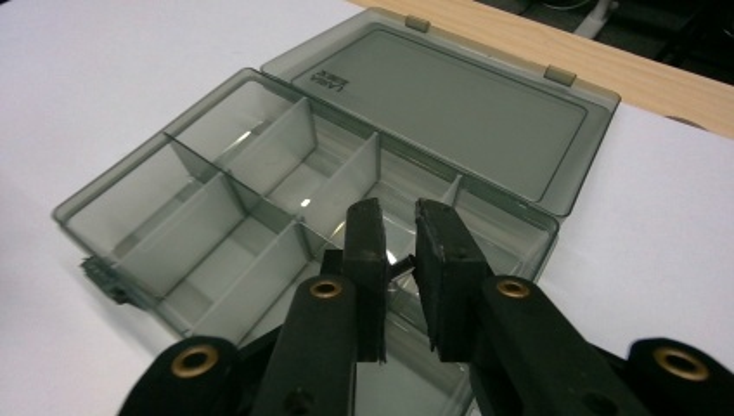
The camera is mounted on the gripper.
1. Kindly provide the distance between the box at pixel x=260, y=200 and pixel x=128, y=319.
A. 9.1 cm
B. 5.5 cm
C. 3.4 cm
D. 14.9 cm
A
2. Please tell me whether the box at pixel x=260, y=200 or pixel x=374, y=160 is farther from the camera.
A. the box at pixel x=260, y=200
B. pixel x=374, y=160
B
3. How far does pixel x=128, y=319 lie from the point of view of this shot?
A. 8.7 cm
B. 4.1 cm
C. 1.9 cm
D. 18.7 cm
D
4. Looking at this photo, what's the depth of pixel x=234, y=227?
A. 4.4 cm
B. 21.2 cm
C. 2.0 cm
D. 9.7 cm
B
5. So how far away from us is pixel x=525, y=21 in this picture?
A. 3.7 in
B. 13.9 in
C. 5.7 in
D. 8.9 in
B
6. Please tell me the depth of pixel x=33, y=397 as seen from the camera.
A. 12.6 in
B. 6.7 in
B
